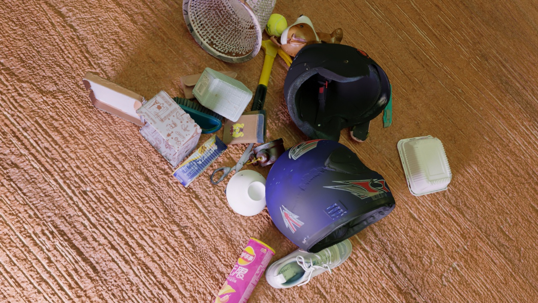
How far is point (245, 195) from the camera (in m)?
0.931
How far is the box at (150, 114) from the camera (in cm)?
89.3
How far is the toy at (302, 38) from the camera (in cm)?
108.1
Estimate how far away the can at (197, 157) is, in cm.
95.5
